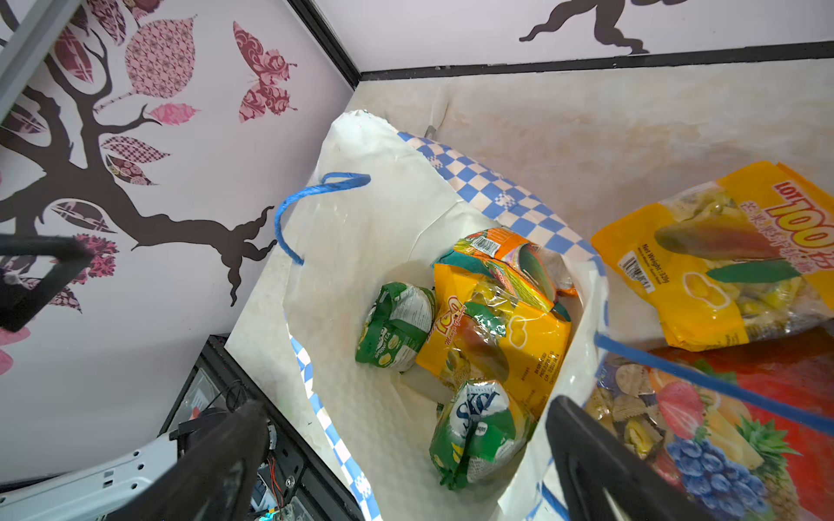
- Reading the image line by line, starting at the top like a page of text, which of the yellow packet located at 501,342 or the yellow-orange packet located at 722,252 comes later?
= the yellow packet
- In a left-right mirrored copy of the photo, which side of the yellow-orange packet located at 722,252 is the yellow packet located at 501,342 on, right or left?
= right
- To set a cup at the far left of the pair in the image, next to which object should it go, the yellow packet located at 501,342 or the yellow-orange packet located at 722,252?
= the yellow packet
